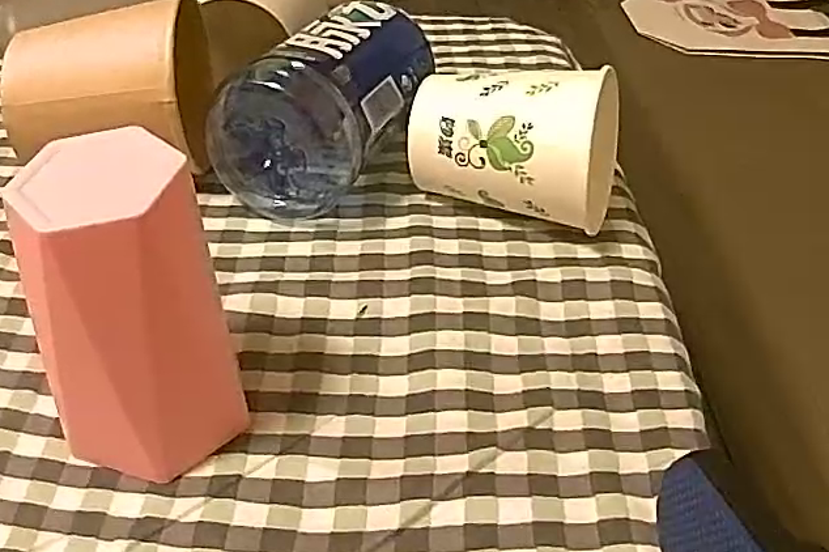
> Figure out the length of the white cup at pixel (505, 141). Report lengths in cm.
It comes to about 8.7 centimeters.
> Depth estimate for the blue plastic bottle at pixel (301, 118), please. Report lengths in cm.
I'd estimate 32.3 centimeters.
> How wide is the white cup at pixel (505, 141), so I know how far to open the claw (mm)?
It measures about 58 millimeters.
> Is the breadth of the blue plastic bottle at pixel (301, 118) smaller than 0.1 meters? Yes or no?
Yes
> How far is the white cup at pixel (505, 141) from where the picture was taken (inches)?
Maybe 12.5 inches.
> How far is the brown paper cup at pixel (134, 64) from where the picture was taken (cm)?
The depth is 33.9 centimeters.
